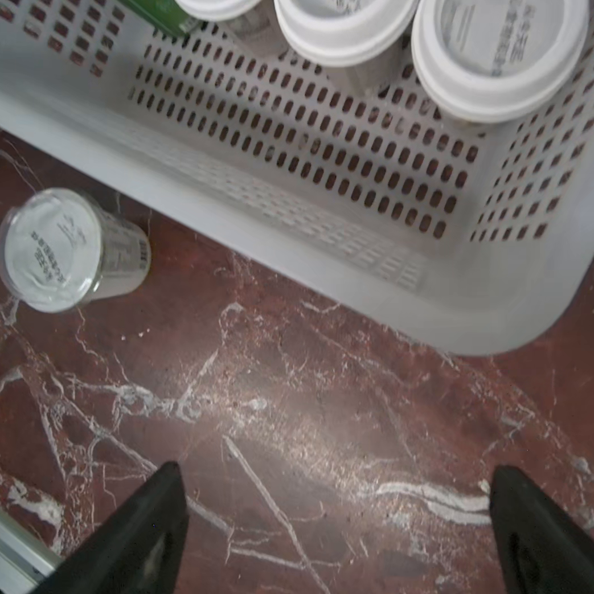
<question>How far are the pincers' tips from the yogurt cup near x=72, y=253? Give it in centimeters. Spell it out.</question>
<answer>Twenty-two centimetres</answer>
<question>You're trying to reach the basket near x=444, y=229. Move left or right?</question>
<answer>Right</answer>
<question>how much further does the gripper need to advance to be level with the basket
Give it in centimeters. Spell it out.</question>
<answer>Sixteen centimetres</answer>
